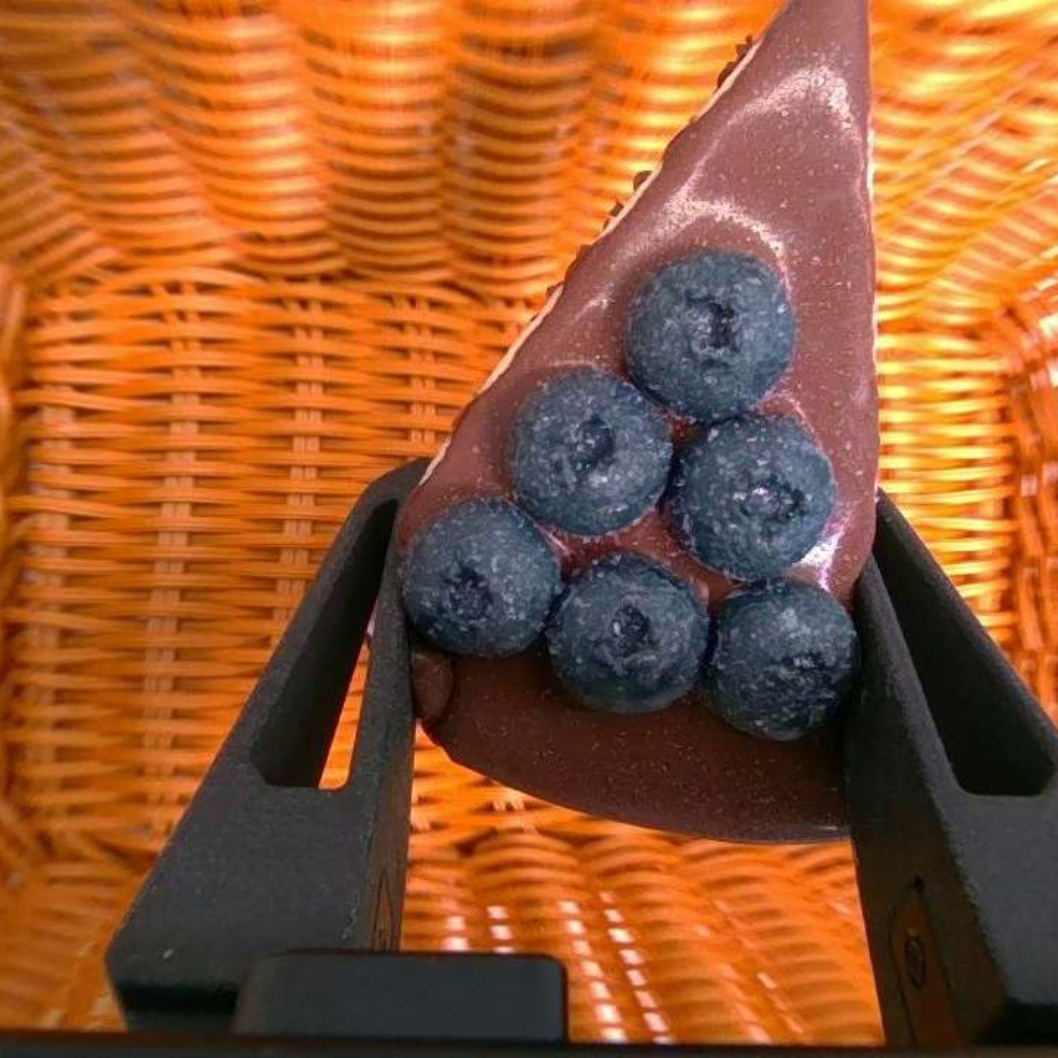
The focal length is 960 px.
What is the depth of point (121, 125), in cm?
16.3
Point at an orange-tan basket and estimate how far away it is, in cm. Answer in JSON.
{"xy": [68, 269], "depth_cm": 19.2}
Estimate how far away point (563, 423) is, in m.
0.088
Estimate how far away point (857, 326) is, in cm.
9.0
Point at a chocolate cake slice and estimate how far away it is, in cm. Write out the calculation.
Location: (661, 453)
Edges: (482, 392), (876, 427)
Apparent span = sqrt((876 - 482)**2 + (427 - 392)**2) = 396 px
Physical span ~ 3.9 cm
Distance = focal length * physical span / apparent span = 960 * 3.9 / 396 = 9.5 cm
